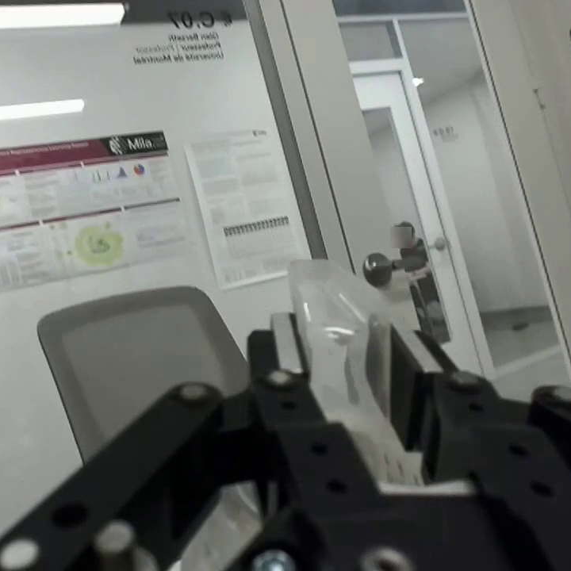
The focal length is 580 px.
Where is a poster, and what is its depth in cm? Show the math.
Position in the image: (63, 208)
Endpoints: (51, 143), (74, 276)
Apparent size = sqrt((74 - 51)**2 + (276 - 143)**2) = 135 px
Actual size ~ 47.4 cm
Depth = focal length * actual size / apparent size = 580 * 47.4 / 135 = 203.6 cm
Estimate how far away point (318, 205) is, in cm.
153.6
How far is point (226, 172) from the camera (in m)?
2.249
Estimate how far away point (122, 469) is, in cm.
9.6
